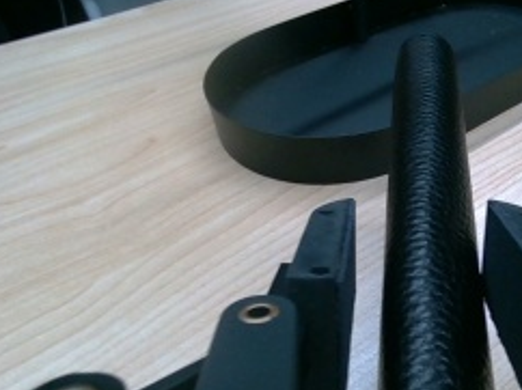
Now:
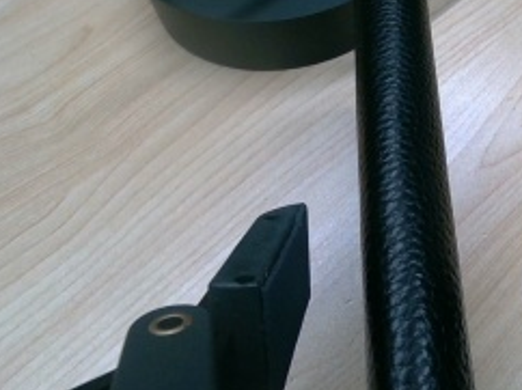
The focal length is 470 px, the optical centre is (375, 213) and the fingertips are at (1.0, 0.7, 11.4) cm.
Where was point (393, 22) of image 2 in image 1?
[429, 120]
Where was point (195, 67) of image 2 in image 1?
[242, 177]
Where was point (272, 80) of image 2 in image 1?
[313, 193]
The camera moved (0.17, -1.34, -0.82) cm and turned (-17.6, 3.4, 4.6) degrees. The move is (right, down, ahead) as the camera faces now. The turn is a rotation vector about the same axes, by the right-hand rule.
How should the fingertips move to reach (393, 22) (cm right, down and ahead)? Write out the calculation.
In image 1: (429, 120)
Lens distortion: small
With the camera's turn undone = (429, 120) rotated by (17.6, -3.4, -4.6) degrees = (391, -48)
Disparity in y = -48 − 22 = -70 px
Pixels from centre = -48 − 213 = -261 px
Depth = (focal length × move down − pixels from centre × move ahead) / disparity = (470 × (-1.34) − (-261) × (-0.82)) / (-70) = (-629.8 − 214.02) / (-70) = -843.82 / (-70) = 12.1 cm
Right of the camera = (x − centre x) × depth / focal length = (393 − 375) × 12.1 / 470 = 0.5 cm
Down from the camera = (y − centre y) × depth / focal length = (22 − 213) × 12.1 / 470 = -4.9 cm
Offset = (right, down, depth) − fingertips = (0.5, -4.9, 12.1) − (1.0, 0.7, 11.4) = (-0.5, -5.6, 0.7) cm
Would closing now pinch that exact spot? no
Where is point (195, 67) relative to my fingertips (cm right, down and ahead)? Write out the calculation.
In image 1: (242, 177)
Lens distortion: small
With the camera's turn undone = (242, 177) rotated by (17.6, -3.4, -4.6) degrees = (191, 35)
Disparity in y = 35 − 67 = -32 px
Pixels from centre = 35 − 213 = -178 px
Depth = (focal length × move down − pixels from centre × move ahead) / disparity = (470 × (-1.34) − (-178) × (-0.82)) / (-32) = (-629.8 − 145.96) / (-32) = -775.76 / (-32) = 24.2 cm
Right of the camera ≈ -9.4 cm
Down from the camera ≈ -7.6 cm
Offset = (right, down, depth) − fingertips = (-9.4, -7.6, 24.2) − (1.0, 0.7, 11.4) = (-10.4, -8.3, 12.8) cm
Would closing now pinch that exact spot? no
